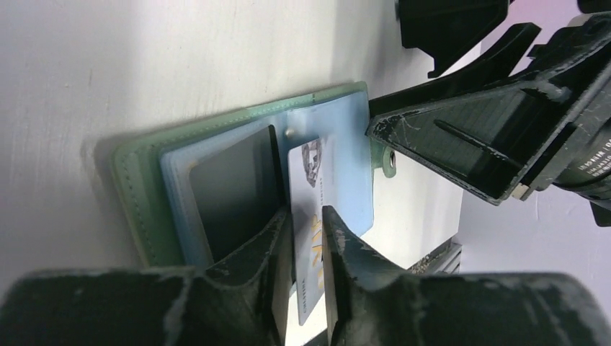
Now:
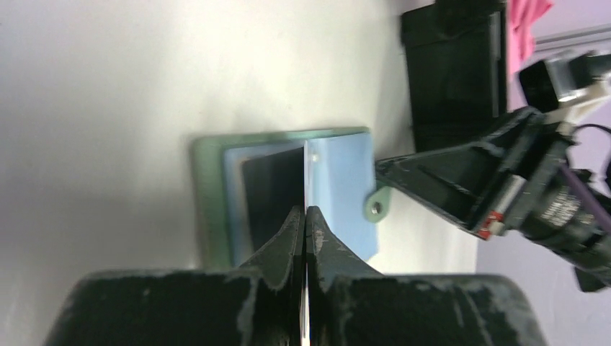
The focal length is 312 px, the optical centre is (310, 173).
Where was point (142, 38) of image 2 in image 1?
out of view
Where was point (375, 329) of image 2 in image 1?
on the gripper
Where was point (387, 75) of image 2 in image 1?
out of view
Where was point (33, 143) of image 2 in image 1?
out of view
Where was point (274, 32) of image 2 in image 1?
out of view
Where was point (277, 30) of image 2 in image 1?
out of view
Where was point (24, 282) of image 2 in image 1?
out of view
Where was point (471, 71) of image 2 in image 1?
out of view
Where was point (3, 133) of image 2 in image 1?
out of view
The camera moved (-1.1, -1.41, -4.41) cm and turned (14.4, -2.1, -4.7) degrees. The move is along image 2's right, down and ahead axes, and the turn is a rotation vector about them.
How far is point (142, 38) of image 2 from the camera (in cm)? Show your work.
In image 1: out of view, so can't triangulate
Estimated depth ≈ 11.1 cm
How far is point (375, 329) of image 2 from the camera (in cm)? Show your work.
In image 1: it moves with the camera, so can't triangulate
Estimated depth ≈ 3.0 cm
